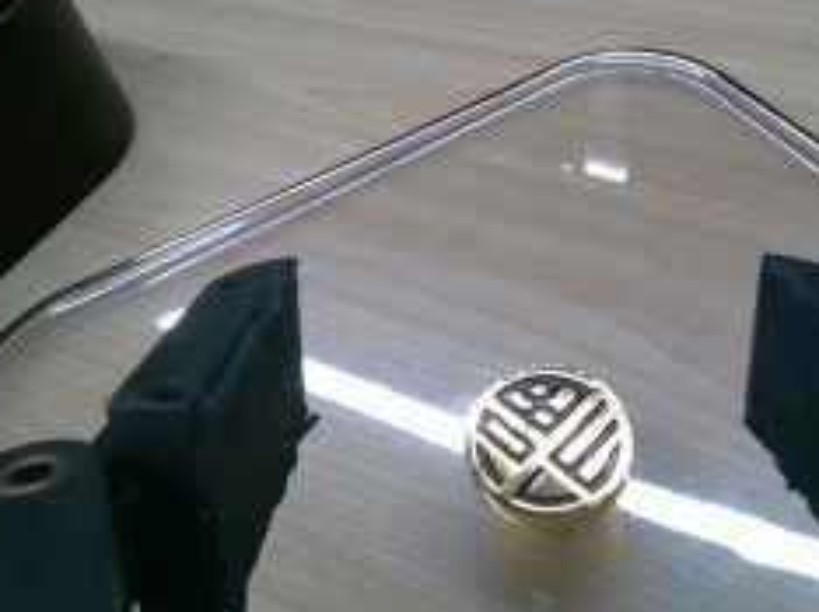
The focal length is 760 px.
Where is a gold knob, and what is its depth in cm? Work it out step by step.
Pixel: (551, 445)
Endpoints: (463, 447), (631, 447)
Size in the image = 631 - 463 = 168 px
Real size ≈ 3.3 cm
Depth = focal length × real size / size in the image = 760 × 3.3 / 168 = 14.9 cm
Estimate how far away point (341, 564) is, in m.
0.167
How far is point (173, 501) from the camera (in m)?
0.068
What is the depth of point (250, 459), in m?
0.076
